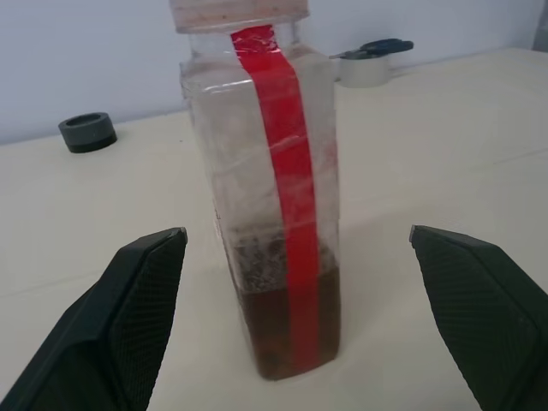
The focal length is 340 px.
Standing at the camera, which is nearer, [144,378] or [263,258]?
[144,378]

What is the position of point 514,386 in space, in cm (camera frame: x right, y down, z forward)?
(4.4, 3.2, 6.1)

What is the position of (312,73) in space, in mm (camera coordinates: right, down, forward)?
(11, -38, 95)

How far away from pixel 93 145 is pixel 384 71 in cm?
42.2

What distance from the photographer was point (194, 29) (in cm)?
9.6

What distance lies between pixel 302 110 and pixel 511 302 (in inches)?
2.70

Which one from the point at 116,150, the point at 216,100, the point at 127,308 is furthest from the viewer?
the point at 116,150

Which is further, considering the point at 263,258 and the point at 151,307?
the point at 263,258

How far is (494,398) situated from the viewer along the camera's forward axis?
0.066 metres

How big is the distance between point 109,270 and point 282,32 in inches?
3.12

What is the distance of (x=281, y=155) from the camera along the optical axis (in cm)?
10.3

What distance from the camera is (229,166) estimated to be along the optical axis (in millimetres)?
102

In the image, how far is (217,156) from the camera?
0.100m

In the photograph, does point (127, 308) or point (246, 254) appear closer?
point (127, 308)

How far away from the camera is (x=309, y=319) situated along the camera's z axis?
0.140m

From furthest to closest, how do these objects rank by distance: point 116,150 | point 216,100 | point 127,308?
point 116,150, point 216,100, point 127,308

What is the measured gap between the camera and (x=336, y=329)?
0.497 ft

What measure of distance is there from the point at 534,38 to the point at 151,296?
85.0 centimetres

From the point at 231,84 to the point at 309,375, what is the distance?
0.425 ft

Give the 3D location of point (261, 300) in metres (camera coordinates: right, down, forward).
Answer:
(-0.005, 0.036, 0.131)

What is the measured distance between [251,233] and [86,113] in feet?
1.562

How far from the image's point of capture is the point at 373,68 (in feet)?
1.657

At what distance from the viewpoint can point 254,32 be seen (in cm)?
9.5
